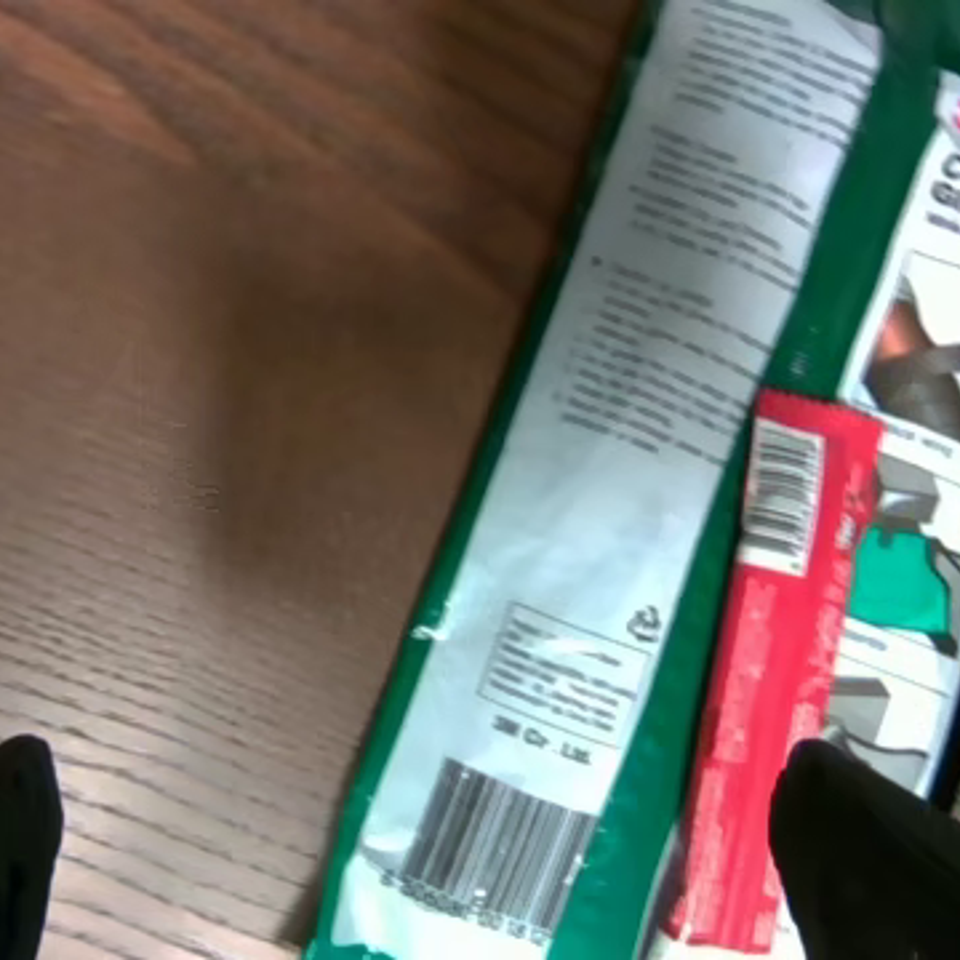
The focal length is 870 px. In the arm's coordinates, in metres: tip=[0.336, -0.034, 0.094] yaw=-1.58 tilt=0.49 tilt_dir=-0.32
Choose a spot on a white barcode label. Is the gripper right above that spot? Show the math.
White barcode label: at (785, 476)
Spot straight below the gripper: (331, 630)
Offset right in the image: about 0.099 m
Offset up in the image: about 0.036 m
Image right, in the arm's axes = (cos(yaw), sin(yaw)) = (cos(-1.58), sin(-1.58)) = (-0.009, -1.000)
Image up, in the arm's axes = (-sin(yaw), cos(yaw)) = (1.000, -0.009)
Move = offset right * image right + offset up * image up = 0.099 * (-0.009, -1.000) + 0.036 * (1.000, -0.009) = (0.035, -0.099) m
Goal = tip + move = (0.336, -0.034) + (0.035, -0.099) = (0.371, -0.133) m
Length of the move = sqrt(0.035^2 + (-0.099)^2) = 0.105 m
Lined up (within 0.02 m)? 0.105 >= 0.02, so no
